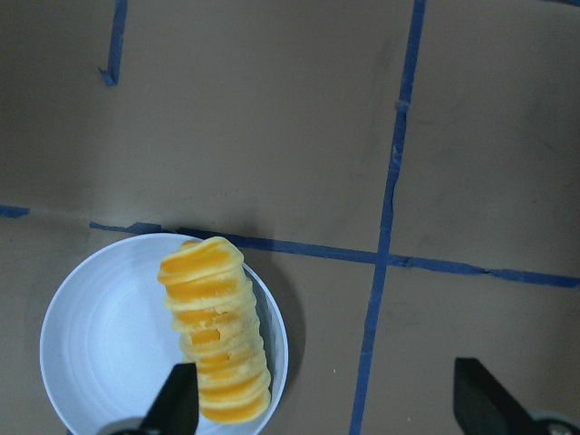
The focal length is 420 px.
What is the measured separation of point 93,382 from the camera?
360mm

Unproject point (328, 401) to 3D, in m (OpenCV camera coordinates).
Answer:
(0.029, 0.164, 0.369)

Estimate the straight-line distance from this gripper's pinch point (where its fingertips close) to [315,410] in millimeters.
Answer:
238

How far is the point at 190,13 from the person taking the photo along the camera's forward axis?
34.4 cm

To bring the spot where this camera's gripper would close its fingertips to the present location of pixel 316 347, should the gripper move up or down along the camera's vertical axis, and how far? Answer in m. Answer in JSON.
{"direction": "down", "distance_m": 0.056}

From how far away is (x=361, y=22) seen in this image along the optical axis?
1.138 ft

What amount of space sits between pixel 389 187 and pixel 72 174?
26.7 cm

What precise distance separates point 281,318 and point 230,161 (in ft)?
0.446

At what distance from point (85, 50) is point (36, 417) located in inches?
12.62

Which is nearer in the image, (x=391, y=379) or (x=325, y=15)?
(x=325, y=15)

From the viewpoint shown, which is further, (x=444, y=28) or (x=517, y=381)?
(x=517, y=381)

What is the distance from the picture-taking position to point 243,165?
35.3 cm

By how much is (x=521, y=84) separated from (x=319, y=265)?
229mm

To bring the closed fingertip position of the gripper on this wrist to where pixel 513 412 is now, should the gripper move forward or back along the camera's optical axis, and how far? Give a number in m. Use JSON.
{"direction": "back", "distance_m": 0.049}

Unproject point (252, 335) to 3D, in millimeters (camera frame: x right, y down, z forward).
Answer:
(-32, 91, 313)

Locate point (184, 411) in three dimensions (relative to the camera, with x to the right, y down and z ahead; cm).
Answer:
(-3.4, 6.1, 12.8)

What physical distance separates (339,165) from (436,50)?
12.5cm

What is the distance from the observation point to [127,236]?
1.170 ft

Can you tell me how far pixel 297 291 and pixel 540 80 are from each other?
27.3 centimetres

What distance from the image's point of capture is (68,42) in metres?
0.343

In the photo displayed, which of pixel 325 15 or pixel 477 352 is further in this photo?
pixel 477 352

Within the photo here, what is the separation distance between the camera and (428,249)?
0.361 metres

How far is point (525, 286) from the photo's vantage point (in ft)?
1.197

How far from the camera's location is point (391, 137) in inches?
13.93

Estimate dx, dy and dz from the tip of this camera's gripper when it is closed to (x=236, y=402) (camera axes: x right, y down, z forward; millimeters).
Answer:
(-52, 74, 138)
